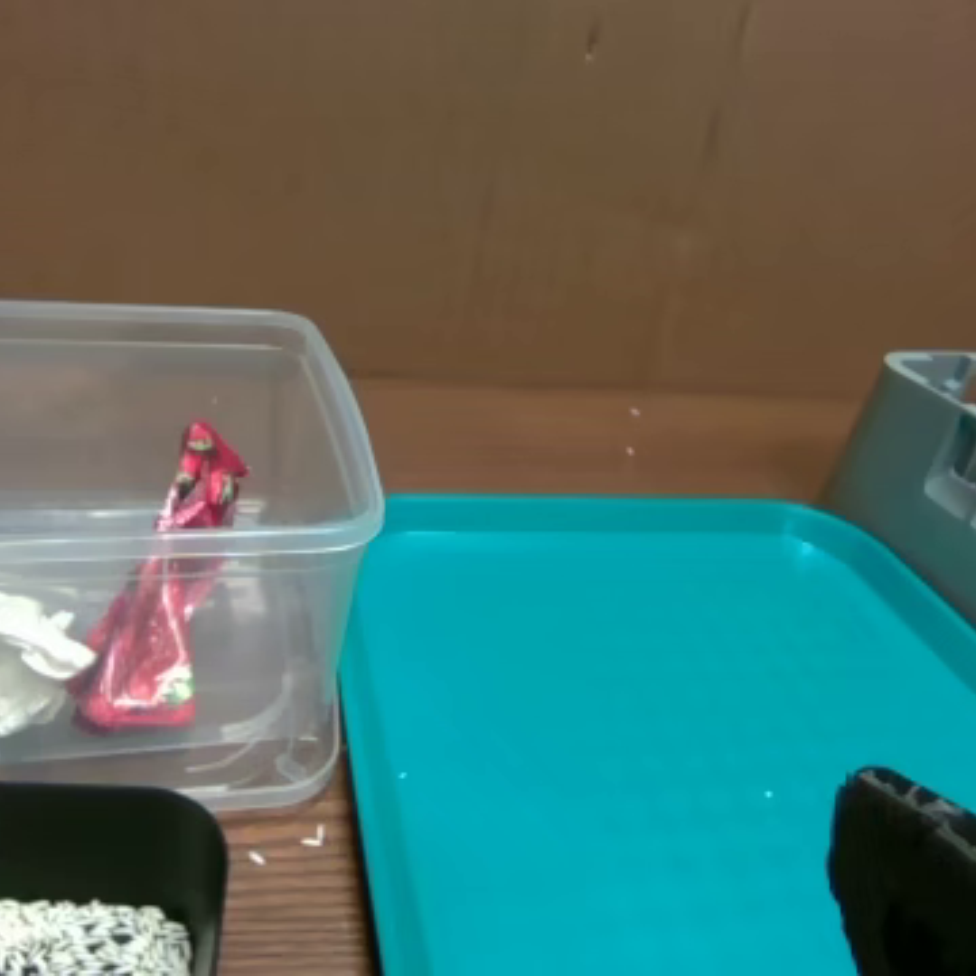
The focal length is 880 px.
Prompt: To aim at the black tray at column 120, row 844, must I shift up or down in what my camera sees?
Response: Down.

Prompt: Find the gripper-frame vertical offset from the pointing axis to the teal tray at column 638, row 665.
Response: Down 16.5 cm.

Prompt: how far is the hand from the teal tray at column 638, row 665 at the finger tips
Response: Roughly 30.7 cm.

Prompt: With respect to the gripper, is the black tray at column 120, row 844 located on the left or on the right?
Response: Left.

